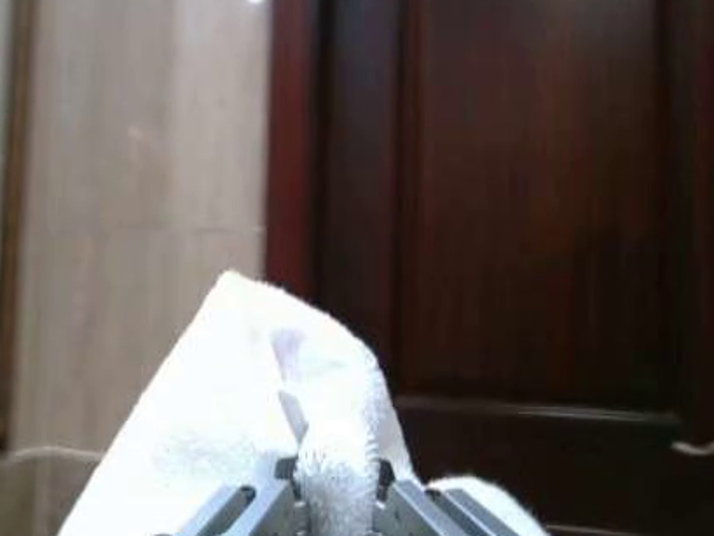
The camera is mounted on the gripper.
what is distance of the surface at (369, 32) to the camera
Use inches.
39.2 inches

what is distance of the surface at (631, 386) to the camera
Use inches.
35.6 inches

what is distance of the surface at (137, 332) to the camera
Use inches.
35.6 inches

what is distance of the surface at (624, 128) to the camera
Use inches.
36.8 inches

